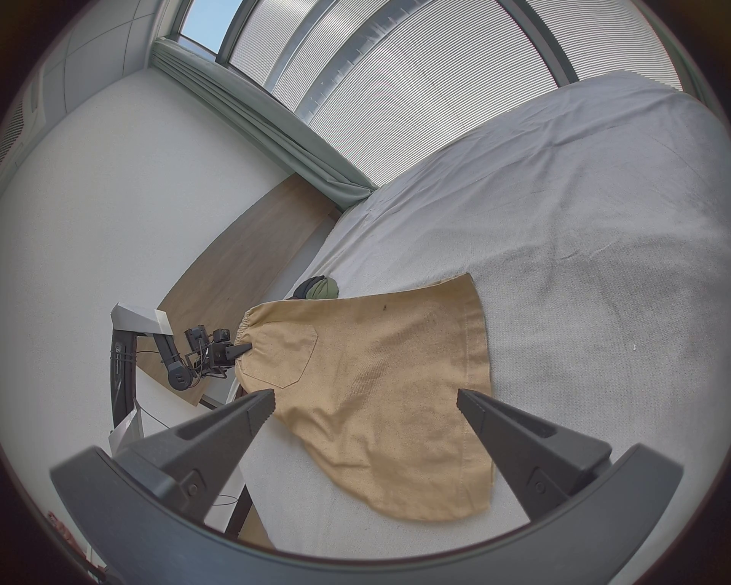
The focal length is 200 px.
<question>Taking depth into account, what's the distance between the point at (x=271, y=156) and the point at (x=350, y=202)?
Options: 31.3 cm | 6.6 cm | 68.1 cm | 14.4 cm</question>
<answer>68.1 cm</answer>
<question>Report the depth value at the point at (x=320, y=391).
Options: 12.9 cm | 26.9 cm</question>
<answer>26.9 cm</answer>
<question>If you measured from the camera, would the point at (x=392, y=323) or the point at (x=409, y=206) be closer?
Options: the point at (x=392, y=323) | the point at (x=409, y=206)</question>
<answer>the point at (x=392, y=323)</answer>
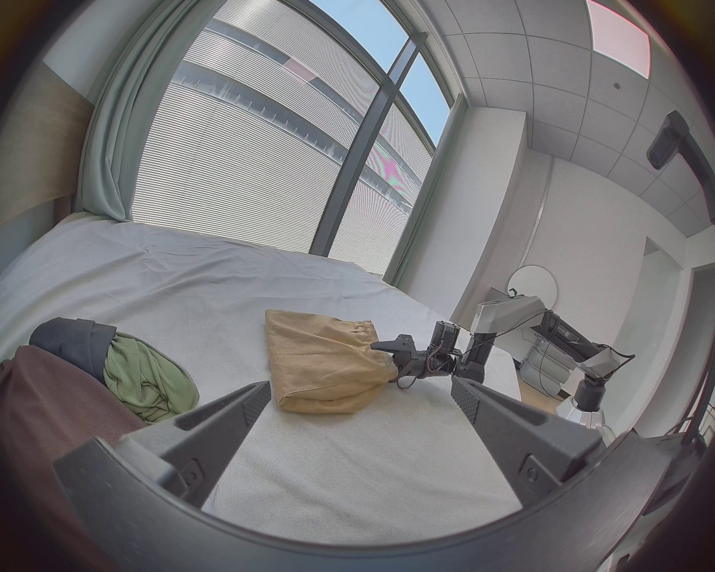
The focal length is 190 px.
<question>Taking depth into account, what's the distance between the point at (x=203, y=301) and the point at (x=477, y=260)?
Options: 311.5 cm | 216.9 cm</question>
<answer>216.9 cm</answer>
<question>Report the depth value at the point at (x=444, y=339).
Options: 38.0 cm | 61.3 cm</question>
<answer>38.0 cm</answer>
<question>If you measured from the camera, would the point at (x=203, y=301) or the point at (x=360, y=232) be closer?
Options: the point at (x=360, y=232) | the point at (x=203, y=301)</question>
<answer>the point at (x=203, y=301)</answer>
